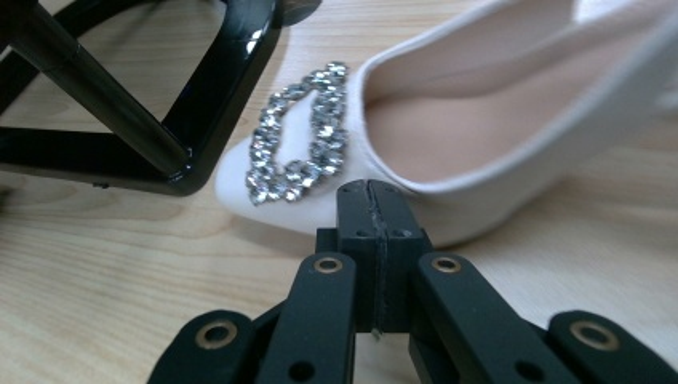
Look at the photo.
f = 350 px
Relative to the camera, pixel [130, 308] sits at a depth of 15.3 centimeters.
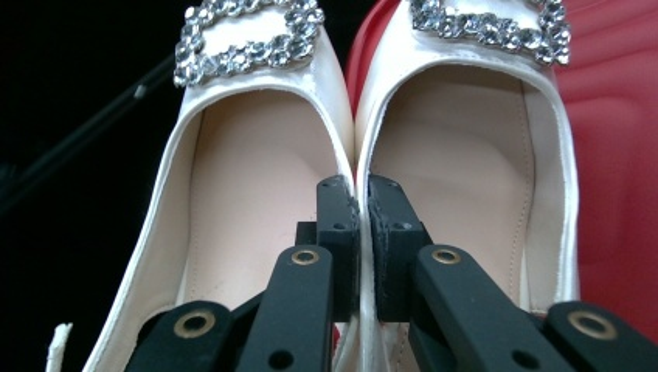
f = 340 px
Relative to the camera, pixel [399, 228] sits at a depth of 7.8 centimeters.
